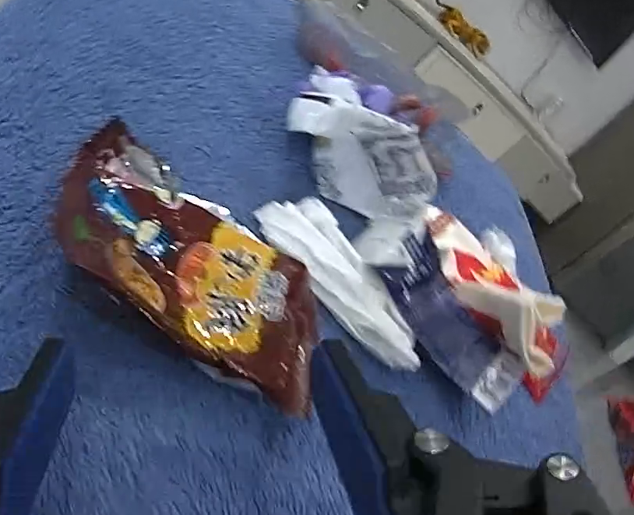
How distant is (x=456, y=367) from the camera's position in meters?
0.268

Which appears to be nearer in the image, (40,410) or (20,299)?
(40,410)

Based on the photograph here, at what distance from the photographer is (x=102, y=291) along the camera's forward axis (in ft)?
0.549

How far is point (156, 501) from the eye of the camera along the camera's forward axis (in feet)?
0.475

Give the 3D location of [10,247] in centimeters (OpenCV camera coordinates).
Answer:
(-10.9, -0.2, 14.6)

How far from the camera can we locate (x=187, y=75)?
10.90 inches

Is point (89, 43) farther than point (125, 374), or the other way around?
point (89, 43)

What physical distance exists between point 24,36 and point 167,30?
0.372 ft

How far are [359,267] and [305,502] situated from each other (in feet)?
0.392

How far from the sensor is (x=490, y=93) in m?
1.724

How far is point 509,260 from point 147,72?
1.091ft

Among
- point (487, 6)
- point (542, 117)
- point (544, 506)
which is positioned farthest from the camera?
point (542, 117)

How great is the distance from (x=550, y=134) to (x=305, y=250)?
2.391m

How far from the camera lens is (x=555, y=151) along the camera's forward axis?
2.019 meters

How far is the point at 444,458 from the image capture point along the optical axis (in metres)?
0.079

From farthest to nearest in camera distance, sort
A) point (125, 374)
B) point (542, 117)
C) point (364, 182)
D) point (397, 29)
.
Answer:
1. point (542, 117)
2. point (397, 29)
3. point (364, 182)
4. point (125, 374)

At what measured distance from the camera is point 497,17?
1735 mm

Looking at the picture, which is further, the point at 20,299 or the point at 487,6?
the point at 487,6

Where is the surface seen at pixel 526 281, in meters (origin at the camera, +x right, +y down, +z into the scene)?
(0.245, 0.030, 0.514)

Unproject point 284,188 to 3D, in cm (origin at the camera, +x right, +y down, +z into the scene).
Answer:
(-1.9, -4.1, 28.4)

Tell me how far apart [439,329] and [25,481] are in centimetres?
22.5

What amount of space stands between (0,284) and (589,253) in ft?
7.831

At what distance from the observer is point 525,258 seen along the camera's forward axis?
553 millimetres
